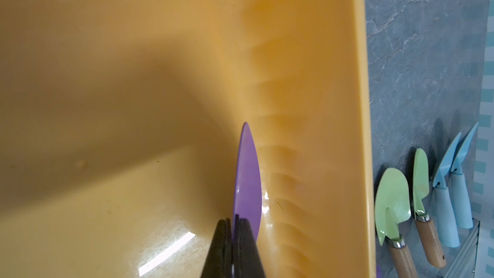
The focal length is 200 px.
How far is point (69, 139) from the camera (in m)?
0.10
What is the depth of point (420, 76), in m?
0.28
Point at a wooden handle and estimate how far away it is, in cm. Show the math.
Pixel: (427, 231)
Edges: (424, 221), (439, 267)
Size in pixels = √((439 − 424)² + (267 − 221)²) = 48 px
Real size ≈ 7.8 cm
Depth = focal length × real size ÷ size in pixels = 200 × 7.8 ÷ 48 = 32.5 cm
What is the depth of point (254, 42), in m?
0.13
